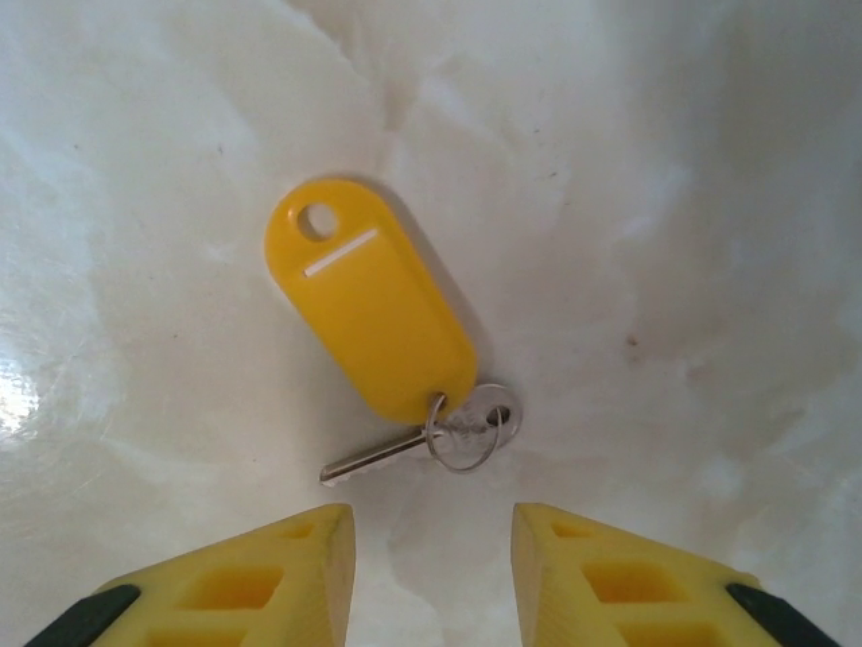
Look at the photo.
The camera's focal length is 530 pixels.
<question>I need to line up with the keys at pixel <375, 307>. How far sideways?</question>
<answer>1.0 centimetres left</answer>
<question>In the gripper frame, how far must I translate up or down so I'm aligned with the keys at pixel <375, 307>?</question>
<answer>3.5 centimetres up</answer>
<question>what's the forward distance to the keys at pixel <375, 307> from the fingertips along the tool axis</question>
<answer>Around 1.6 centimetres</answer>
